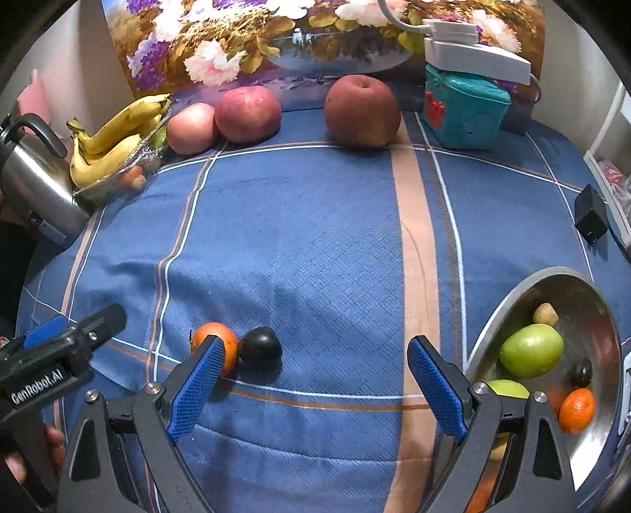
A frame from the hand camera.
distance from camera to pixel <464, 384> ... 3 inches.
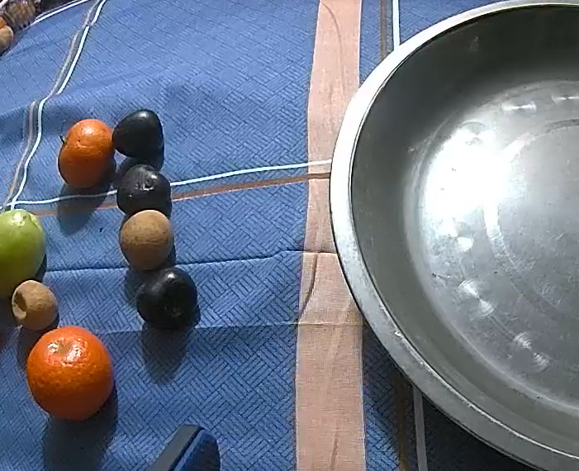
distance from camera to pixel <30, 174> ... 12 inches.
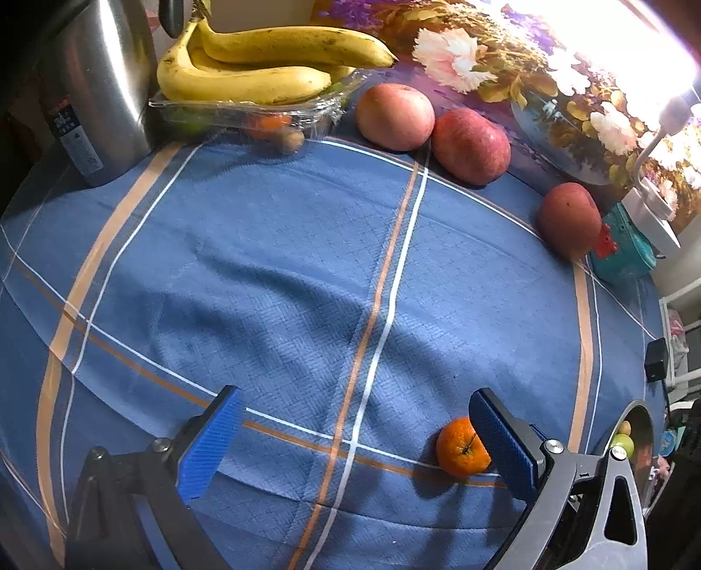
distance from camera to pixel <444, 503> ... 5 inches.
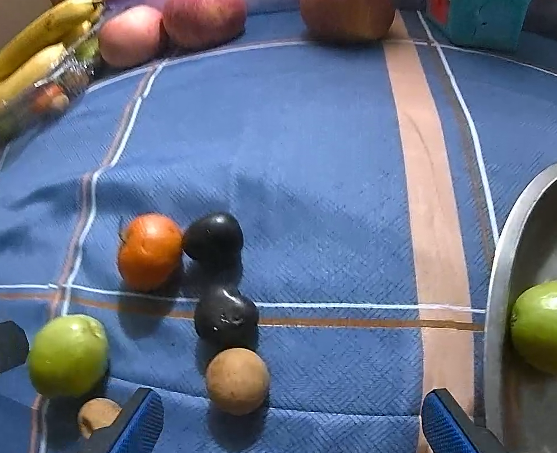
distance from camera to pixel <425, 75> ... 9 inches.
